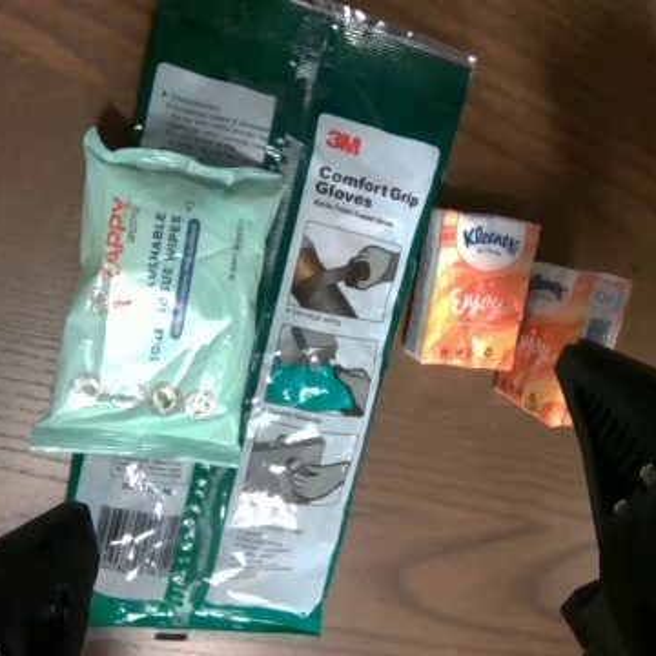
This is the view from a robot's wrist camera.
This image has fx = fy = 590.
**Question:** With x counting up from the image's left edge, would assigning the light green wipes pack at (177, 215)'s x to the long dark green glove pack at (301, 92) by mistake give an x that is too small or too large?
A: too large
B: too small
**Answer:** B

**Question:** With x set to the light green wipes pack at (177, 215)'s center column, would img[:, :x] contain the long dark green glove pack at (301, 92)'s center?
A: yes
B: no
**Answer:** B

